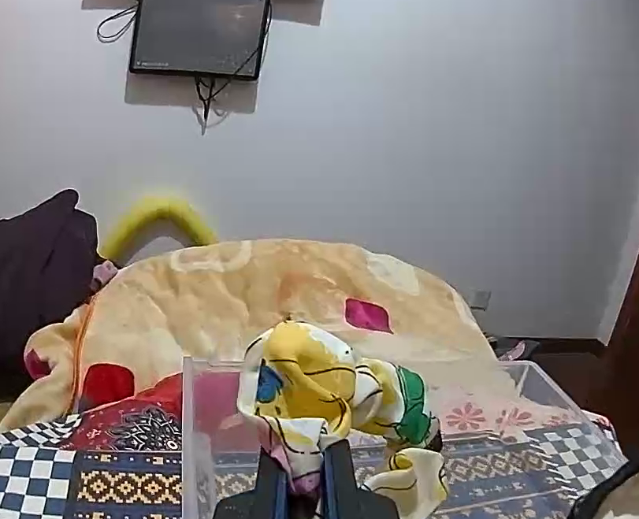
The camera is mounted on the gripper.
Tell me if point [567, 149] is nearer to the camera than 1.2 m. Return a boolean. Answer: False
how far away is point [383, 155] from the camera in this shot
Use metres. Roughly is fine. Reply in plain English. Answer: Maybe 1.7 m.
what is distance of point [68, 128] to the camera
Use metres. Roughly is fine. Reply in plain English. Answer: Roughly 1.4 m from the viewpoint.
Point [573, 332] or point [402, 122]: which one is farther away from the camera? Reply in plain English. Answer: Point [573, 332] is farther.
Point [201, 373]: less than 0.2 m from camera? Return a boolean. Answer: False
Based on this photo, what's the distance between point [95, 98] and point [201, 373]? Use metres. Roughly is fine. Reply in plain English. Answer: Close to 1.4 m.
